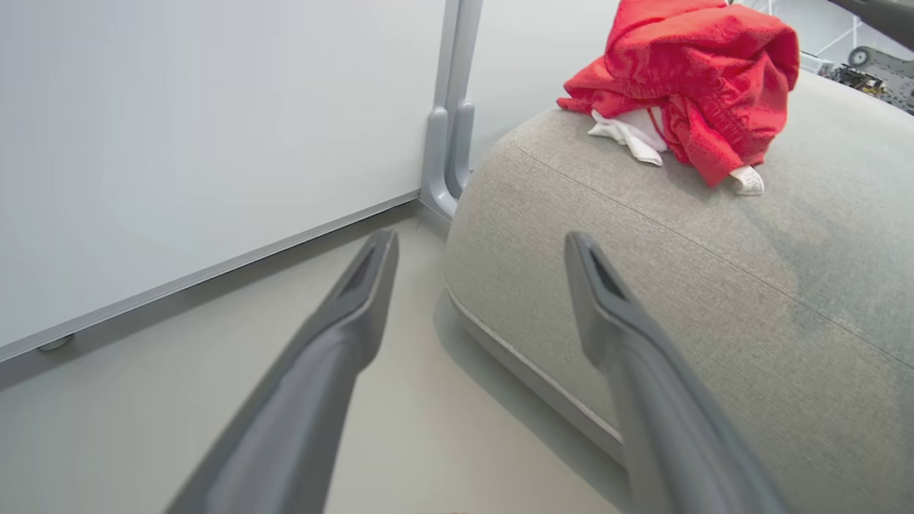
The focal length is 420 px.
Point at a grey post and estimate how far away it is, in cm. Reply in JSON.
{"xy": [456, 98], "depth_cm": 73.1}
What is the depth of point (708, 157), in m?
0.346
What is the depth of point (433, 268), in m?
0.727
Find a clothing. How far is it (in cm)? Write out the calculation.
Position in the image: (690, 72)
Endpoints: (604, 49), (787, 115)
Span in pixels = √((787 - 604)² + (115 - 49)²) = 195 px
Actual span ≈ 16.4 cm
Distance = focal length × actual span / span in pixels = 420 × 16.4 / 195 = 35.3 cm
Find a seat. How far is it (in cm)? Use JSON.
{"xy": [775, 337], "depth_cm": 30.5}
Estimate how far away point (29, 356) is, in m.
0.474
